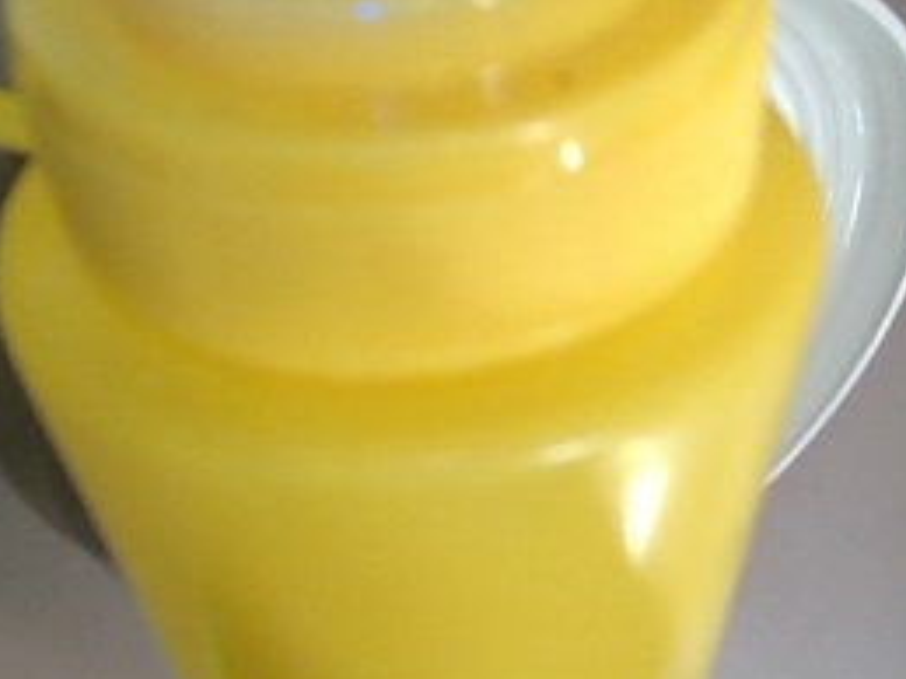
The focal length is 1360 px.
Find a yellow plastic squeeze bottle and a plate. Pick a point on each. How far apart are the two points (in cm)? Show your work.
Yellow plastic squeeze bottle: at (407, 267), depth ≈ 8.4 cm
Plate: at (848, 75), depth ≈ 29.6 cm
Difference across the image ≈ 9.2 cm
Depth difference = 29.6 - 8.4 = 21.2 cm
Straight-line distance = √(difference across the image² + depth difference²) = √(9.2² + 21.2²) = 23.1 cm
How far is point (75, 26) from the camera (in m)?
0.085
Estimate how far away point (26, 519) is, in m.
0.268
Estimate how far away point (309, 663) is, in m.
0.088
